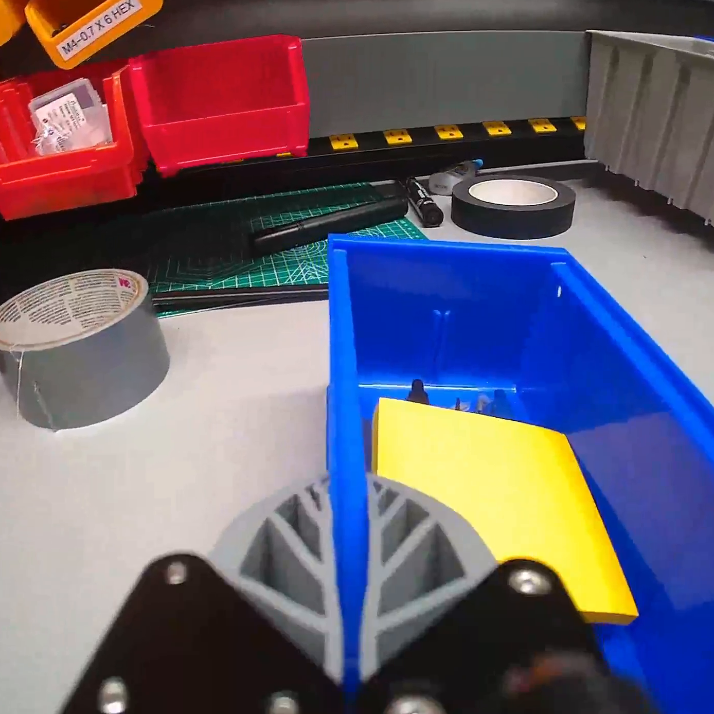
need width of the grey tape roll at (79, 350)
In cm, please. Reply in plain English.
The grey tape roll at (79, 350) is roughly 8.1 cm across.
